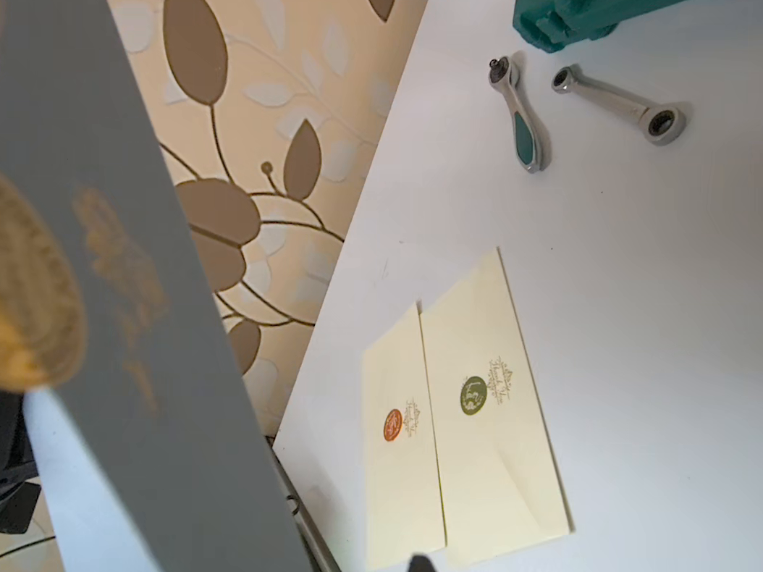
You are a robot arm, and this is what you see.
the cream envelope at (502, 494) length - 21 centimeters.
the cream envelope at (502, 494) depth value - 34 centimeters.
